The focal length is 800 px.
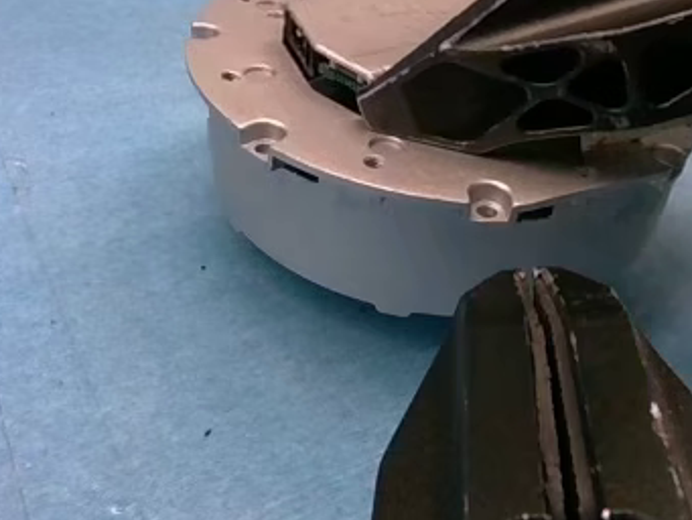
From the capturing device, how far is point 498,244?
126 mm

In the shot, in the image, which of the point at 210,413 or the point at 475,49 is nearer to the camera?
the point at 475,49

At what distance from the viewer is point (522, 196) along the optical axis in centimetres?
11.5

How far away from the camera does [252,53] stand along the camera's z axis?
143mm

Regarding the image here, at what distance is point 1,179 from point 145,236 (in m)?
0.04

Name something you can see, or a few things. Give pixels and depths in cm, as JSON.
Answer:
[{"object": "motor housing", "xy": [419, 232], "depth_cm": 12.6}]

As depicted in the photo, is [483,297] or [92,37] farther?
[92,37]

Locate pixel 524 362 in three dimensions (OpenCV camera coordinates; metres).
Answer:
(0.017, 0.010, 0.075)

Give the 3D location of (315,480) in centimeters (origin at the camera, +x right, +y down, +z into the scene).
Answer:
(-0.4, 3.6, 13.8)

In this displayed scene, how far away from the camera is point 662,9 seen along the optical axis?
0.317ft

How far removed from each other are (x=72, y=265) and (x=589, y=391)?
12.4 centimetres

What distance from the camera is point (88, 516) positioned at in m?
0.13

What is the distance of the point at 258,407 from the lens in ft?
0.48

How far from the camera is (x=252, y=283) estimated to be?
0.17 m

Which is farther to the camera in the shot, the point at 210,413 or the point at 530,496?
the point at 210,413

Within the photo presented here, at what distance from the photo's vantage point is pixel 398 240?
0.421 ft

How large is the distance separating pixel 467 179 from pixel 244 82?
1.77 inches

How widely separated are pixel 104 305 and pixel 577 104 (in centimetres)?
9.9
